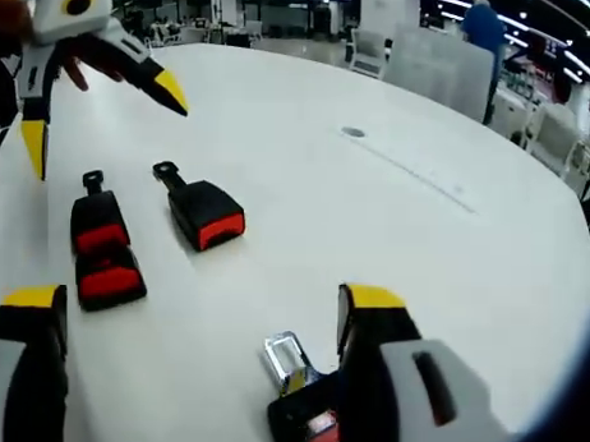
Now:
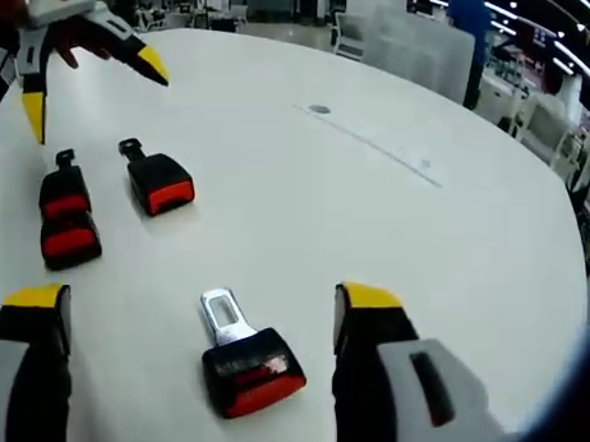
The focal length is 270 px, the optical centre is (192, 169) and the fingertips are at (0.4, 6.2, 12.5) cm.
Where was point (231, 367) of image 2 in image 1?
[300, 412]
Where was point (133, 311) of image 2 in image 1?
[186, 357]
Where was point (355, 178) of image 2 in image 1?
[397, 206]
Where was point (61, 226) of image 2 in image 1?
[98, 264]
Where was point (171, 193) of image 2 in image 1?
[222, 227]
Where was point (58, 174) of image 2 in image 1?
[88, 200]
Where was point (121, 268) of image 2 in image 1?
[169, 309]
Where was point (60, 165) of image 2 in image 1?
[88, 189]
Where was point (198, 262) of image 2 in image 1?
[254, 303]
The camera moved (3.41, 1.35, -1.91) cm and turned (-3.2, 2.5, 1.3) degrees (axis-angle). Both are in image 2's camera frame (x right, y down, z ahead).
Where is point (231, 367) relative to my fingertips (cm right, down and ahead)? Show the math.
Match in image 1: (300, 412)
Lens distortion: too large to triangulate
Depth ≈ 10.9 cm
Right of the camera ≈ 2.0 cm
Down from the camera ≈ 10.1 cm
From the fingertips = (right, down, depth) - fingertips = (2.0, 10.1, 10.9) - (0.4, 6.2, 12.5) = (1.6, 3.9, -1.6) cm
Would the fingertips close on that exact spot? no
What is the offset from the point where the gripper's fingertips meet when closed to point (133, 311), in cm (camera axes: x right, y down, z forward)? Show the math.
Match in image 1: (186, 357)
Lens distortion: too large to triangulate
Depth ≈ 17.0 cm
Right of the camera ≈ -4.2 cm
Down from the camera ≈ 10.1 cm
From the fingertips = (right, down, depth) - fingertips = (-4.2, 10.1, 17.0) - (0.4, 6.2, 12.5) = (-4.6, 3.9, 4.5) cm
Would the fingertips close on that exact spot? no
